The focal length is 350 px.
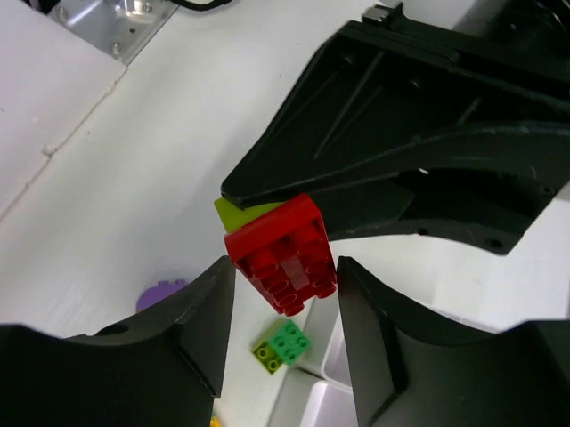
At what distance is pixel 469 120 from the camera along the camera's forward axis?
11.5 cm

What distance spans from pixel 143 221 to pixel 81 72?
170 mm

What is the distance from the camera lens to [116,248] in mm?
335

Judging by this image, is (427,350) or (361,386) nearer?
(427,350)

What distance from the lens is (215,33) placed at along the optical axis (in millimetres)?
431

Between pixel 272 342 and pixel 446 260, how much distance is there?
0.275 metres

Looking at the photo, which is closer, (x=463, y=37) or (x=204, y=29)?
(x=463, y=37)

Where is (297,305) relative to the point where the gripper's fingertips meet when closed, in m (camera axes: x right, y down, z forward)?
(0.005, 0.016, 0.000)

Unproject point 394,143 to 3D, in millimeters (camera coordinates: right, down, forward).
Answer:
(36, -26, 120)

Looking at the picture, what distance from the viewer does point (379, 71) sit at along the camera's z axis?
0.436ft

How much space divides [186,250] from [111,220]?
0.253ft

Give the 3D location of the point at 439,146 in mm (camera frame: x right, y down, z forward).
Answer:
(48, -23, 114)

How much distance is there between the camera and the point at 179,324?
80 millimetres

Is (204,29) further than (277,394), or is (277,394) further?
(204,29)

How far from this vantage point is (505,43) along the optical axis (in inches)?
5.52

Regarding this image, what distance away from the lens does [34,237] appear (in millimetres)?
313

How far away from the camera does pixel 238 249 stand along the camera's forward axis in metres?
0.113

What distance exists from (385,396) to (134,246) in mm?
318

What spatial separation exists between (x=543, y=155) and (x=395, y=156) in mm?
44

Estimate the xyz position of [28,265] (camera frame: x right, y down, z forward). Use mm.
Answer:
(-233, 42, 307)

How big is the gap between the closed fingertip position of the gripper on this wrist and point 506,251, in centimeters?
10.2

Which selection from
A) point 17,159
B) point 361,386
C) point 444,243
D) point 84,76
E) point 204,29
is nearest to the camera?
point 361,386

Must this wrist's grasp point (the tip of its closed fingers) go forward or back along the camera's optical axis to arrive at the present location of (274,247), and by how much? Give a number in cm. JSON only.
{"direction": "back", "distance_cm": 3.0}

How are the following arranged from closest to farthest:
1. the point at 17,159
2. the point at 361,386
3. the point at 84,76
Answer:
the point at 361,386
the point at 17,159
the point at 84,76

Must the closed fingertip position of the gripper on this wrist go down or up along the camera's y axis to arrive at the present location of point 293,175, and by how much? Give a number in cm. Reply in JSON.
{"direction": "up", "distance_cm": 3.7}

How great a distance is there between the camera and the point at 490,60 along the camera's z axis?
116mm

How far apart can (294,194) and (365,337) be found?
0.187 feet
